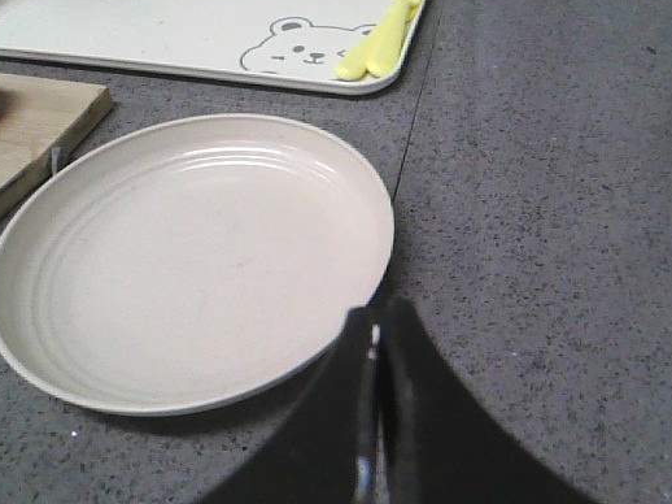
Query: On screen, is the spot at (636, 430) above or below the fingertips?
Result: Below
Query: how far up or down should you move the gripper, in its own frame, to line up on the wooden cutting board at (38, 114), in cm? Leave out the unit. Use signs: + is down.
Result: 3.9
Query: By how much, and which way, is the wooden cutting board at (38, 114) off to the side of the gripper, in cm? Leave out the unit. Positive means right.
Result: -22.6
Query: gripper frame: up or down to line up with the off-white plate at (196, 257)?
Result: down
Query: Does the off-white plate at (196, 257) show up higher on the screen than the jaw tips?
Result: Yes
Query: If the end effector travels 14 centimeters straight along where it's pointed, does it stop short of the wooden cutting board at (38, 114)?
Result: Yes
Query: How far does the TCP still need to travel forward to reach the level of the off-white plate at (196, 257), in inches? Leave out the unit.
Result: 8.1
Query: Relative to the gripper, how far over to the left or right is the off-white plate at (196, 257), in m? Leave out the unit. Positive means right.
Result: -0.100
